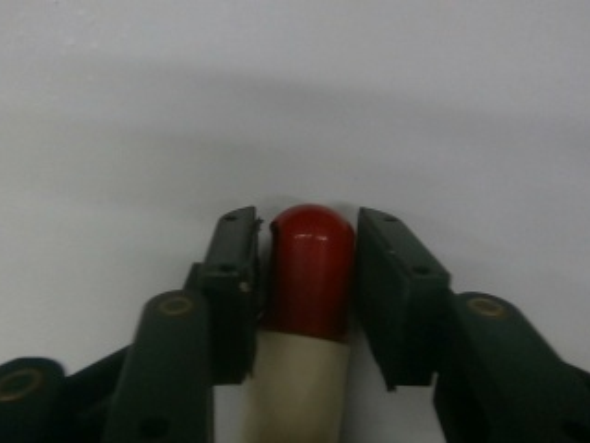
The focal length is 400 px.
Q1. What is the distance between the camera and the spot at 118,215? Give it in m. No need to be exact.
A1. 0.11 m, roughly.

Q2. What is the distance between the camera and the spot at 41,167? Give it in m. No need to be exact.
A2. 0.11 m, roughly.

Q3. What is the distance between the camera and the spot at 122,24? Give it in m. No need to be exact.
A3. 0.13 m, roughly.

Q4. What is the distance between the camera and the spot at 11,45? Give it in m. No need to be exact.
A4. 0.12 m, roughly.

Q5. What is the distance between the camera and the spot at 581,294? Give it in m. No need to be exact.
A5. 0.12 m, roughly.

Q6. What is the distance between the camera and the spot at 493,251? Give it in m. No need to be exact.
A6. 0.12 m, roughly.

